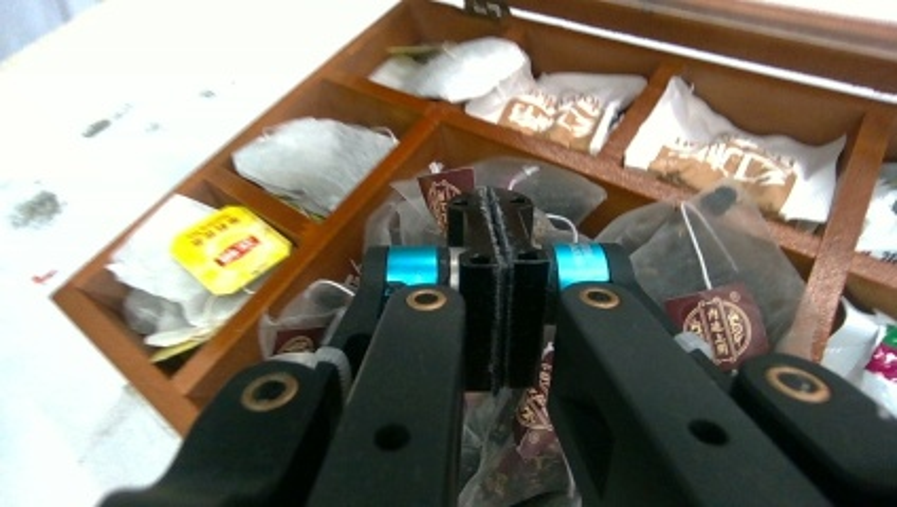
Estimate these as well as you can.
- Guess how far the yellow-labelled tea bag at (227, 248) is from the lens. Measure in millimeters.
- I'd say 146 millimeters.
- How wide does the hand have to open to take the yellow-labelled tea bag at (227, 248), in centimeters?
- roughly 2.7 centimeters
